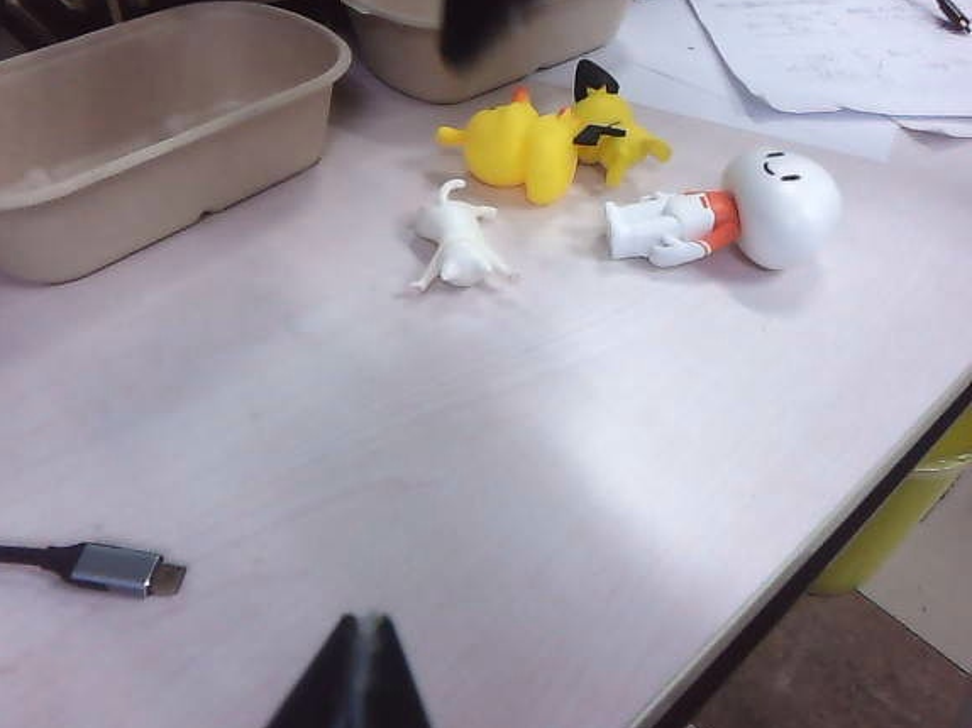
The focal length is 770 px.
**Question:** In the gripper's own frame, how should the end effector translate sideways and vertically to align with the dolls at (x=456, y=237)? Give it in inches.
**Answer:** right: 0.5, then down: 1.5

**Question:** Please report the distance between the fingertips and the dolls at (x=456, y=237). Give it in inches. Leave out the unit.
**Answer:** 9.0

